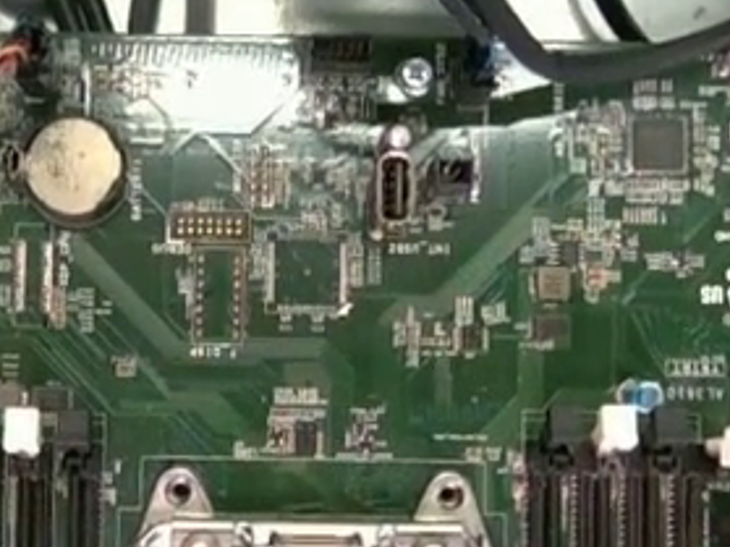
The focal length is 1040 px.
the depth at the spot at pixel column 673, row 176? No need to be exact.
23 centimetres
What is the distance between the camera and the spot at pixel column 435, row 278? No need to be exact.
22 centimetres
Give me the depth of the spot at pixel column 668, row 153. No need to be exact.
23 centimetres
Depth reading at the spot at pixel column 644, row 66? No need to be exact.
22 centimetres
What's the as-the-crow-flies distance from the spot at pixel column 644, row 66 to the spot at pixel column 668, row 153? No need to be exact.
2 centimetres
Give the depth of the spot at pixel column 380, row 108 relative to the camera. No need to be exact.
23 centimetres
